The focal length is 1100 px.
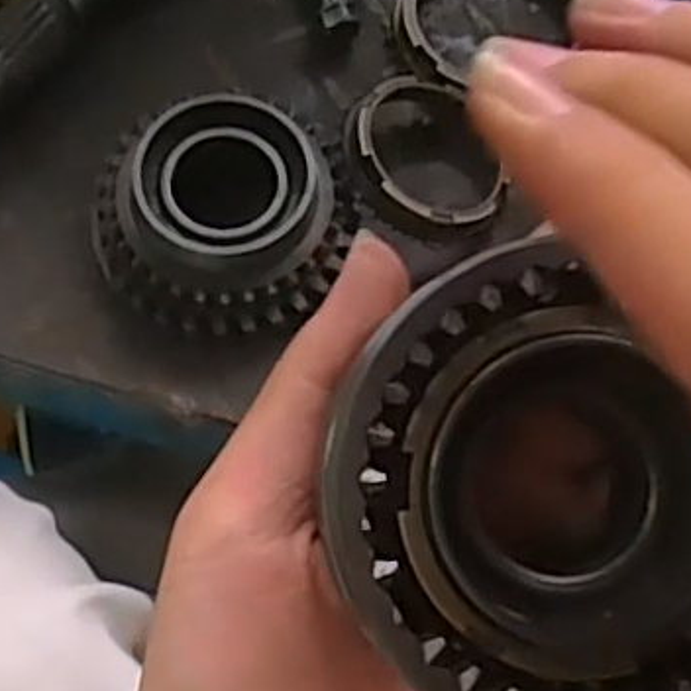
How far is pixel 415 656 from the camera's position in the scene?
0.559 feet

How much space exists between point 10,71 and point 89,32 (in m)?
0.03

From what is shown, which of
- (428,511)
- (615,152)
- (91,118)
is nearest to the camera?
(615,152)

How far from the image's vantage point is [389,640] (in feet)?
0.56

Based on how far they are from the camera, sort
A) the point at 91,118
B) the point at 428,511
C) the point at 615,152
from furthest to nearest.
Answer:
the point at 91,118 → the point at 428,511 → the point at 615,152

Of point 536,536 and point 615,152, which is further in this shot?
point 536,536

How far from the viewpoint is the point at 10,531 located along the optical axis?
0.974ft

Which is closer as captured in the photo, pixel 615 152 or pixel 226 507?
pixel 615 152

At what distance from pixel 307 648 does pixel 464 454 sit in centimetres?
4.2

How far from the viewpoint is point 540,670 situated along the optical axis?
0.18m

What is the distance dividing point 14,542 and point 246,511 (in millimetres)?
128

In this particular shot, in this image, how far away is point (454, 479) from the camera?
18.6 cm

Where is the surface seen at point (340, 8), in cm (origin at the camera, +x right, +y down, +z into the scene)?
(-0.2, -10.6, 34.7)

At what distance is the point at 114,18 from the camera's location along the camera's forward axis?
33.4cm

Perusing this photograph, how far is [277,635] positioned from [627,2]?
112 millimetres

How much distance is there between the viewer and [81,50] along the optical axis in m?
0.33

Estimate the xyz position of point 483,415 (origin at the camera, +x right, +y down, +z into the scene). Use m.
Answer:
(0.023, 0.012, 0.185)

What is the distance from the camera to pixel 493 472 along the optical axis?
0.19 meters

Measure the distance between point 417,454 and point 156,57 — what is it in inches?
8.19

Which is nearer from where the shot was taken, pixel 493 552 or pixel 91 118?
pixel 493 552

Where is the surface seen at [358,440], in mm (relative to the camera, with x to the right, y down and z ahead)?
(2, 15, 171)

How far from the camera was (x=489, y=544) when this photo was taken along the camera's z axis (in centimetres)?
18.5
